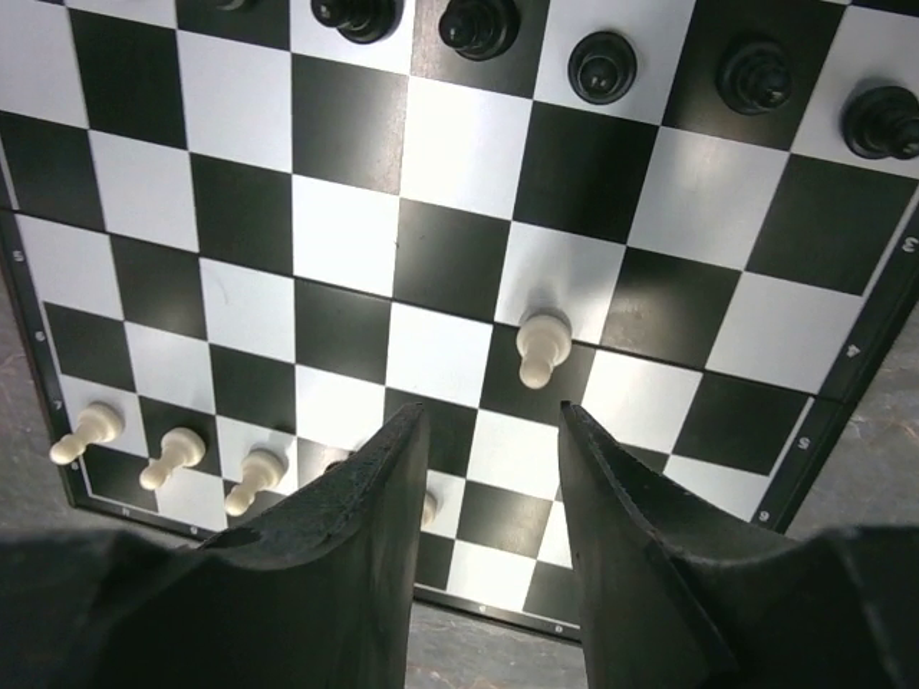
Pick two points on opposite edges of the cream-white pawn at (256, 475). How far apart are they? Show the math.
Actual size: about 2.4 cm
Edge pixels: (225, 507), (276, 456)
Apparent size = sqrt((276 - 225)^2 + (507 - 456)^2) = 72 px
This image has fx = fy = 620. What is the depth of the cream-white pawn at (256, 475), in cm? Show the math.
Depth = focal length * actual size / apparent size = 620 * 2.4 / 72 = 20.7 cm
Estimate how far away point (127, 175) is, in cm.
18.2
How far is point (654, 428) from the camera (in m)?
0.193
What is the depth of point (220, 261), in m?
0.191
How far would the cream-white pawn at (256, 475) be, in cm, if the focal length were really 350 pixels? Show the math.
Depth = focal length * actual size / apparent size = 350 * 2.4 / 72 = 11.7 cm
